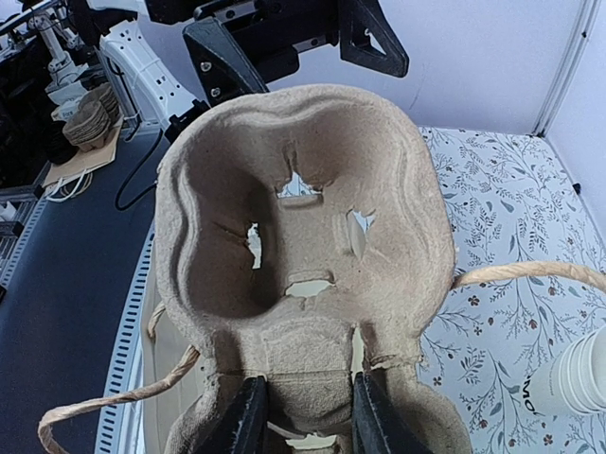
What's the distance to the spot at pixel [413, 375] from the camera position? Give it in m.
It's 0.093 m away.

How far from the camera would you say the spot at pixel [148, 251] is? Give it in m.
Maybe 0.492 m.

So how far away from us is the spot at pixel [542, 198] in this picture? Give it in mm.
I'd say 507 mm.

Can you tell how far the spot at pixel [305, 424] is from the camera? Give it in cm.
Somewhere near 9.0 cm.

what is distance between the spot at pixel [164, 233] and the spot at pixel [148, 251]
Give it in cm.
Estimated: 43.8 cm.

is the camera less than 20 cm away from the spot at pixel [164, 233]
yes

